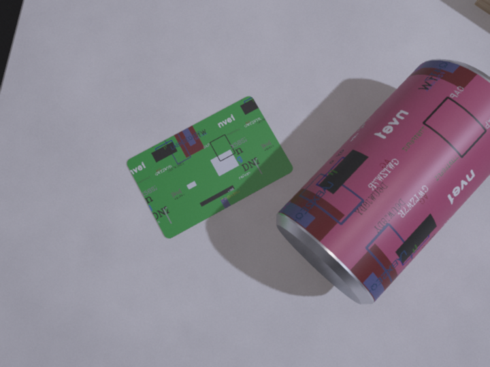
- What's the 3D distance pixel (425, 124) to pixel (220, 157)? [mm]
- 119 mm
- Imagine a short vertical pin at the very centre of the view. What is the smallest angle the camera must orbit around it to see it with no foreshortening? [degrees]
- 81 deg
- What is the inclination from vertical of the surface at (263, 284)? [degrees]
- 90 deg
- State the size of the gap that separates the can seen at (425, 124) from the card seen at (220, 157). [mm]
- 22 mm
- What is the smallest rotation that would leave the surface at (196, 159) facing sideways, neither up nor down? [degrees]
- 90 deg
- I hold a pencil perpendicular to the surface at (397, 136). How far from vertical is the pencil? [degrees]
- 30 deg
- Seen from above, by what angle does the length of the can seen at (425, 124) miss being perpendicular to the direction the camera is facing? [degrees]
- 46 deg
